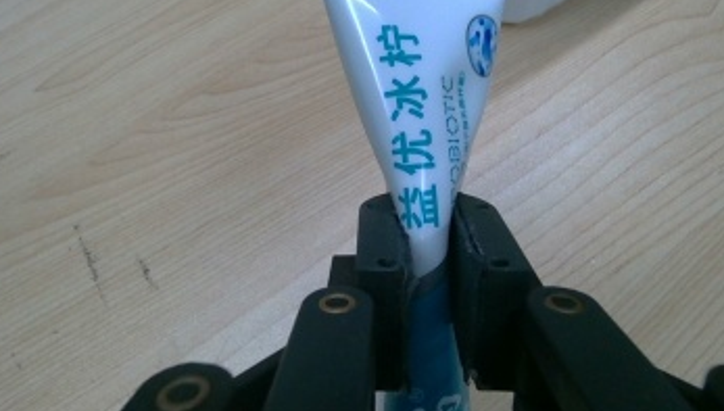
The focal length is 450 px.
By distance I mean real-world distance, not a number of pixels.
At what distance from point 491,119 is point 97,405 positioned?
0.685 feet

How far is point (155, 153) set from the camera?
21.9cm

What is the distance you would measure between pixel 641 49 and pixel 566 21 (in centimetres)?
3.7

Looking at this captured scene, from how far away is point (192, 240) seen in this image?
0.671 feet

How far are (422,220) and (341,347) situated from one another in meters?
0.04

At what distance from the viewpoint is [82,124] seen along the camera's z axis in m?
0.23

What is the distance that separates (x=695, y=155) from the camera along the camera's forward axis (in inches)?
7.55

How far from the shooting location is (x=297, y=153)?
0.21 meters

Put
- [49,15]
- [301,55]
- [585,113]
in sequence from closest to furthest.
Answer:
[585,113] < [301,55] < [49,15]

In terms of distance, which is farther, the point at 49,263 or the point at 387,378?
the point at 49,263

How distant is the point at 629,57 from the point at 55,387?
11.56 inches

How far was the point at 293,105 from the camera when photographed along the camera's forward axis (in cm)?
22.0

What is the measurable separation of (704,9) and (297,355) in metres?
0.26

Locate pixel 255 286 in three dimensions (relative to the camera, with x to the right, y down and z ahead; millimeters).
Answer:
(-45, 35, 196)

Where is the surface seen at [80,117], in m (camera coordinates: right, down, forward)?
(-0.140, -0.044, 0.230)

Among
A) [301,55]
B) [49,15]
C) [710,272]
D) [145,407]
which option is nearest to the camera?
[145,407]

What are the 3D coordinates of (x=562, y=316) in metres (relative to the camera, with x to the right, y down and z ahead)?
(0.030, 0.017, 0.067)

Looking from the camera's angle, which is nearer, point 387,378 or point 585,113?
point 387,378

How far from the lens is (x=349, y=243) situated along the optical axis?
0.645ft

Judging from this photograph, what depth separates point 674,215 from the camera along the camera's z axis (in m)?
0.19

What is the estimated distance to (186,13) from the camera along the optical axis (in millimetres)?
242

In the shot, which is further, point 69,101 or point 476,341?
point 69,101

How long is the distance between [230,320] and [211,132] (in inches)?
3.52
